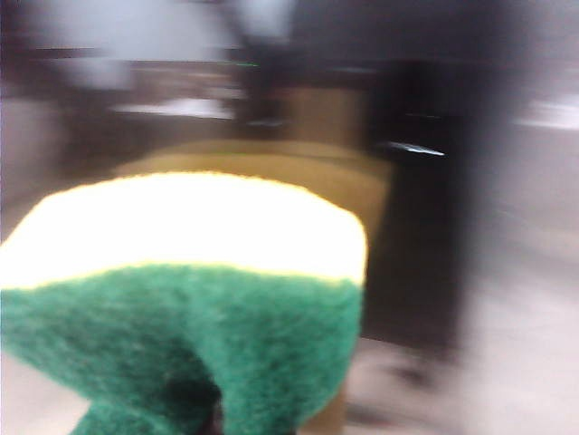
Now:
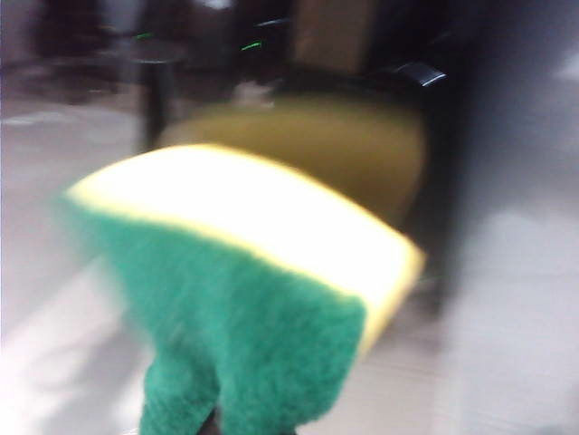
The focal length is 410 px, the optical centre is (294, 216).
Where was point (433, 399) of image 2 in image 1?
out of view
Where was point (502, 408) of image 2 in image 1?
out of view
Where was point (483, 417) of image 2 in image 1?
out of view
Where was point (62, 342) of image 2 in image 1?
out of view
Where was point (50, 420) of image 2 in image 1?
out of view
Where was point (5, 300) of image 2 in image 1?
out of view
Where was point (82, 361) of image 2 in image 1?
out of view
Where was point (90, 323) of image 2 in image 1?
out of view
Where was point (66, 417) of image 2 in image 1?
out of view
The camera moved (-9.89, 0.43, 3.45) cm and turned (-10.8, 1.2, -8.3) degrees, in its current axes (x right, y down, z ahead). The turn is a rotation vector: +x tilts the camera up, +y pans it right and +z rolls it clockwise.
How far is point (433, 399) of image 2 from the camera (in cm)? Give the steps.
Match in image 1: out of view, so can't triangulate
Estimated depth ≈ 69.3 cm
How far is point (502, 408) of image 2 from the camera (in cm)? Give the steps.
Match in image 1: out of view, so can't triangulate
Estimated depth ≈ 69.5 cm
